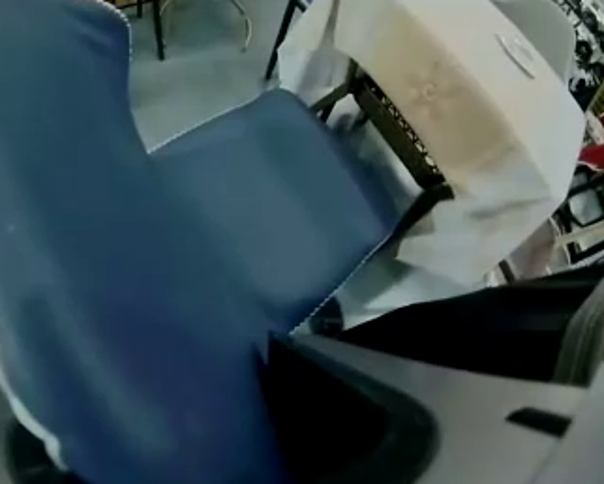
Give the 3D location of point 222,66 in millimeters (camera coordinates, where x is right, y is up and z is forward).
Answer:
(-295, 716, 982)

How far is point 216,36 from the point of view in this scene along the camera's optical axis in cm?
101.4

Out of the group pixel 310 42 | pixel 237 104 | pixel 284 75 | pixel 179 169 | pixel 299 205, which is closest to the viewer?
pixel 179 169

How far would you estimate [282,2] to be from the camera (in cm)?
123.1

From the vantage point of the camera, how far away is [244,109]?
500mm

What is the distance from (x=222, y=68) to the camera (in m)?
0.981

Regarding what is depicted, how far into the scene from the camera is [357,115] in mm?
1195

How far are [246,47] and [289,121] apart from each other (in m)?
0.829

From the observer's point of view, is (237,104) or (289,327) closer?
(289,327)

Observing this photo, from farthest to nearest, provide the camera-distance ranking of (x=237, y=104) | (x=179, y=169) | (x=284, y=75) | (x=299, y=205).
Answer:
(x=237, y=104) > (x=284, y=75) > (x=299, y=205) > (x=179, y=169)

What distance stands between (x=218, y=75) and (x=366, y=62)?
2.239 feet

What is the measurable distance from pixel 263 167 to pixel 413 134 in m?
0.474

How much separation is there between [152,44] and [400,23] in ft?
3.326

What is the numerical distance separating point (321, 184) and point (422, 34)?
333 mm

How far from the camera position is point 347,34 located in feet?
1.780

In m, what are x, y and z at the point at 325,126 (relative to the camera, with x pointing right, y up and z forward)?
(0.056, 0.234, 0.563)

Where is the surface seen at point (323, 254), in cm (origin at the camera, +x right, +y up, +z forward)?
(3.6, -2.1, 48.9)

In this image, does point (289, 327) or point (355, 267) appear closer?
point (289, 327)

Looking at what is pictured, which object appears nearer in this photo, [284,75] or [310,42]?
[310,42]

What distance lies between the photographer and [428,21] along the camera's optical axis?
16.84 inches

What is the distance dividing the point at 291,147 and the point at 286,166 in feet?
0.145

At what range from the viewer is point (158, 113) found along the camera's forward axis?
33.00 inches

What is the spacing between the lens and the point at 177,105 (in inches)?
34.27
